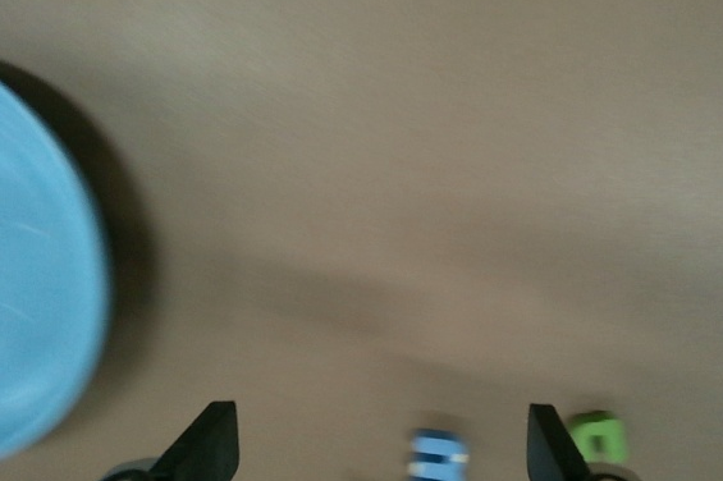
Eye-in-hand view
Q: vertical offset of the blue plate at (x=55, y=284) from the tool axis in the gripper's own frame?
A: Up 37mm.
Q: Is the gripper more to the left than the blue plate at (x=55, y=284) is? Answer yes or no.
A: no
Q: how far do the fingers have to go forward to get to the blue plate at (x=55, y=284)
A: About 71mm.
